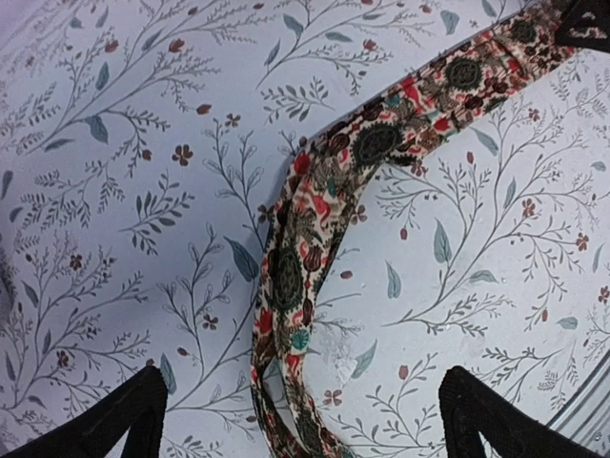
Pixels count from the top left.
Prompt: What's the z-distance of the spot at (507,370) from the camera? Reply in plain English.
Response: The distance between the lens and the spot at (507,370) is 20.9 cm.

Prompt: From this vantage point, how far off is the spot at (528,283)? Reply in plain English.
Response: From the viewpoint of this photo, the spot at (528,283) is 21.5 cm away.

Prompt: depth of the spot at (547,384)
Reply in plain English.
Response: The camera depth at the spot at (547,384) is 20.6 cm.

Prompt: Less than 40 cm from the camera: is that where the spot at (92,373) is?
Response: Yes.

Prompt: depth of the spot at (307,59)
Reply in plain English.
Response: The distance between the camera and the spot at (307,59) comes out to 23.6 cm.

